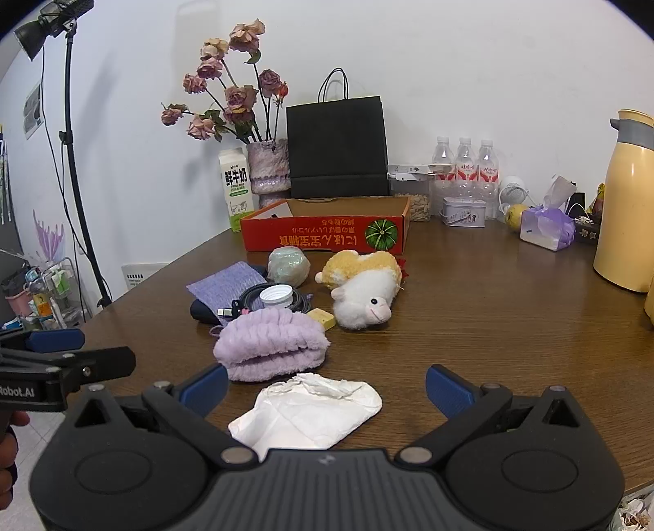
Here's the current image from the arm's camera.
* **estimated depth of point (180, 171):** 951 mm
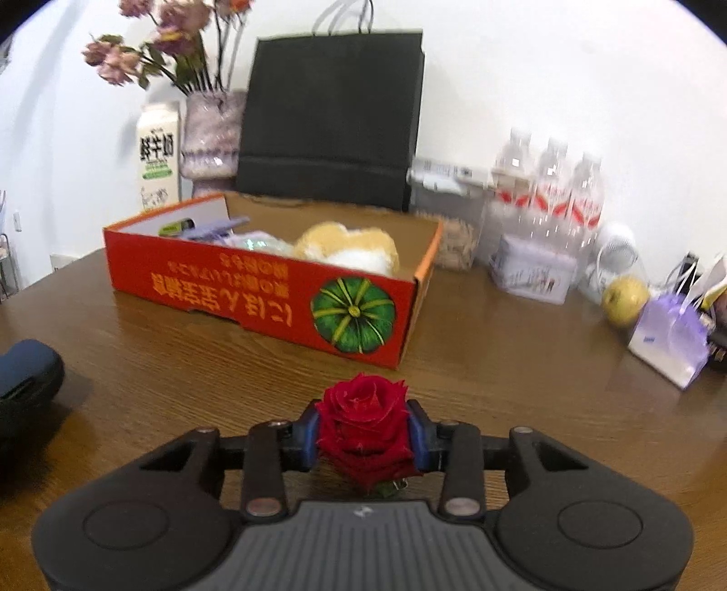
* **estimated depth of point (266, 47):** 351 mm
